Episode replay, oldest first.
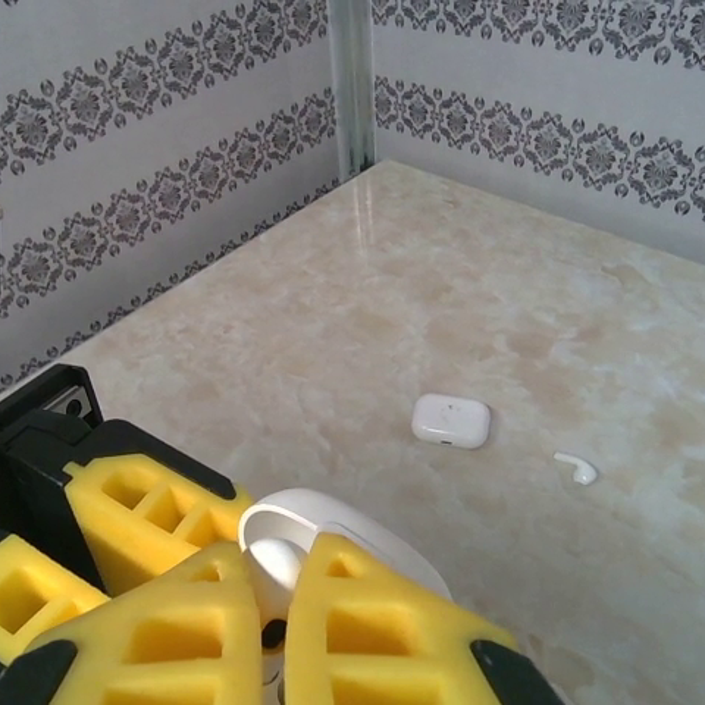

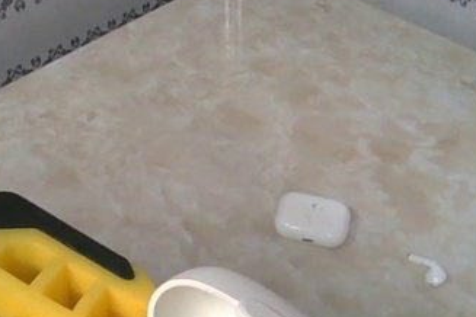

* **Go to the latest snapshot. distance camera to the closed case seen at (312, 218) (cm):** 46
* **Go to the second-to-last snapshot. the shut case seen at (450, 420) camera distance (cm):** 46
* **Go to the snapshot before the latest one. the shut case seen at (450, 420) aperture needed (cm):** 4
